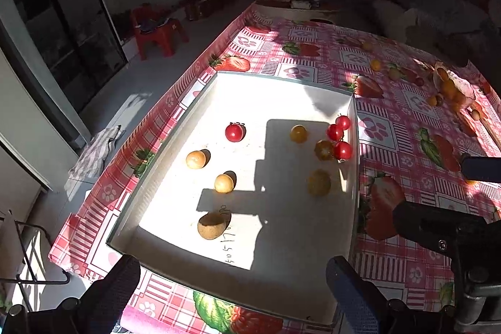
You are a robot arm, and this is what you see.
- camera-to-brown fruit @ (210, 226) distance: 19.0 centimetres
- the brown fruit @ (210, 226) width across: 2.6 centimetres
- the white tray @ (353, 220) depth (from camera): 17.0 centimetres
